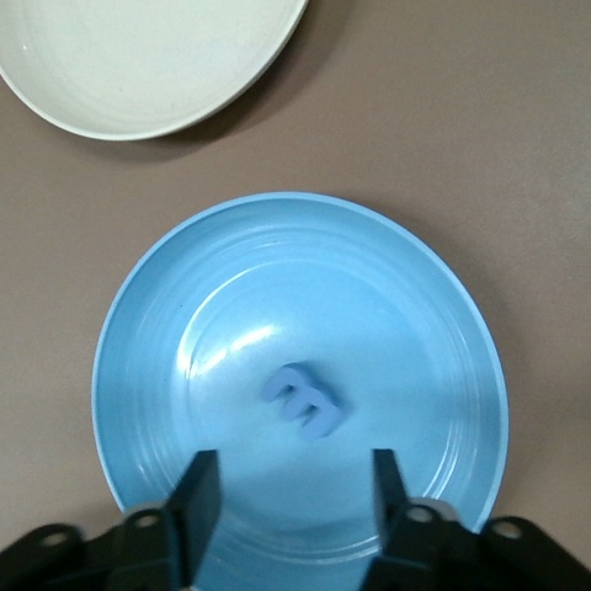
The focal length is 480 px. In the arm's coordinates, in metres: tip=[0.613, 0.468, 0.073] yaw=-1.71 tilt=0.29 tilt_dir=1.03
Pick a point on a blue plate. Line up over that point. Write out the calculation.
Blue plate: at (270, 282)
Going straight down, the gripper lands at: (338, 423)
Gap right in the image ≈ -0.035 m
Gap up in the image ≈ 0.067 m
Image right, in the arm's axes = (cos(yaw), sin(yaw)) = (cos(-1.71), sin(-1.71)) = (-0.139, -0.990)
Image up, in the arm's axes = (-sin(yaw), cos(yaw)) = (0.990, -0.139)
Move = gap right * image right + gap up * image up = -0.035 * (-0.139, -0.990) + 0.067 * (0.990, -0.139) = (0.071, 0.025) m
Target = tip + move = (0.613, 0.468) + (0.071, 0.025) = (0.684, 0.493) m
Distance to move = sqrt(0.071^2 + 0.025^2) = 0.075 m
Already lined up (within 0.02 m)? 0.075 >= 0.02, so no
